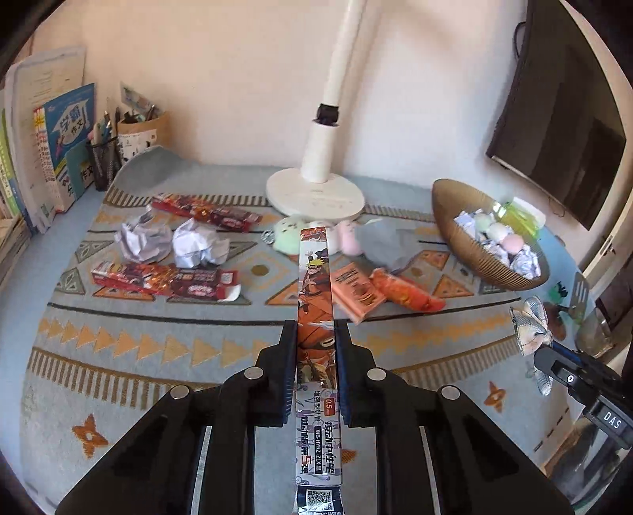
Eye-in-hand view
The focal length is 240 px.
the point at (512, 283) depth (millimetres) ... 251
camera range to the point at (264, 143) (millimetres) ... 399
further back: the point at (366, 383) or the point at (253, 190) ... point at (253, 190)
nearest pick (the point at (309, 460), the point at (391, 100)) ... point at (309, 460)
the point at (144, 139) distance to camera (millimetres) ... 272
